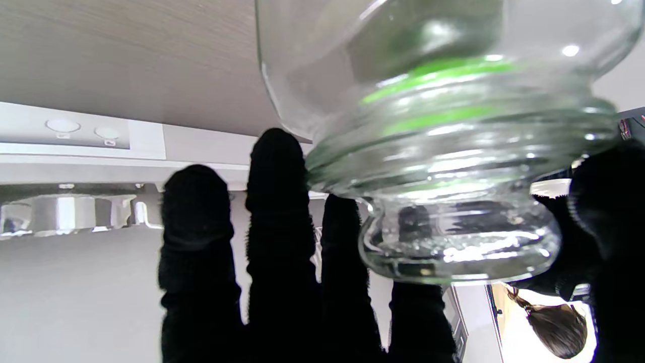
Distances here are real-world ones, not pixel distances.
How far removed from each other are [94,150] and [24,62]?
0.12 meters

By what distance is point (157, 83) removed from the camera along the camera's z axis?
0.29 m

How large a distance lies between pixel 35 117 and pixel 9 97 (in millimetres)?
29

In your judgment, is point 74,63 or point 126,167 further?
point 126,167

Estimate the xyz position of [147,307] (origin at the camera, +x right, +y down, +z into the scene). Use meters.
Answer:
(-0.211, 0.149, 0.316)

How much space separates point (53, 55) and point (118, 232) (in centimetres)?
19.4

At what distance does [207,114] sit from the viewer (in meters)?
0.39

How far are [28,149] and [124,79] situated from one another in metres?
0.14

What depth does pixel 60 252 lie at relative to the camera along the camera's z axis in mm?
285

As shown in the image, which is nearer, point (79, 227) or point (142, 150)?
point (79, 227)

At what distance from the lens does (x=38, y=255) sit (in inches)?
10.79

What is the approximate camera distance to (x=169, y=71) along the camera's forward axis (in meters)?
0.27

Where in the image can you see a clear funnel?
(458, 242)

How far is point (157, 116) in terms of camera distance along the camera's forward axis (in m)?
0.37

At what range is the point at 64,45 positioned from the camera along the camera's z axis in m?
0.22

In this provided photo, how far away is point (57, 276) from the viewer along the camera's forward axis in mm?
278

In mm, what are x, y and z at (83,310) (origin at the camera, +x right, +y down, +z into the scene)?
(-254, 137, 281)

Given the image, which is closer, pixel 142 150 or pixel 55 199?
pixel 55 199
